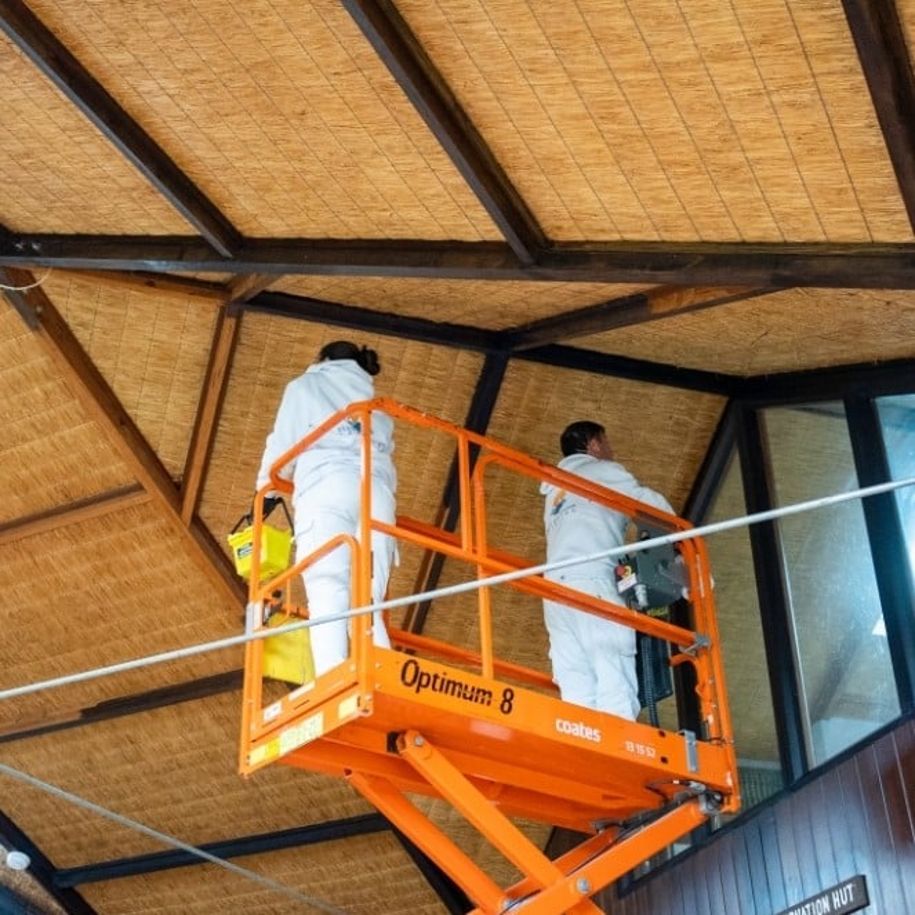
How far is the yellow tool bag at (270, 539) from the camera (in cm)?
650.0
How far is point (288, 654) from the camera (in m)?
6.281
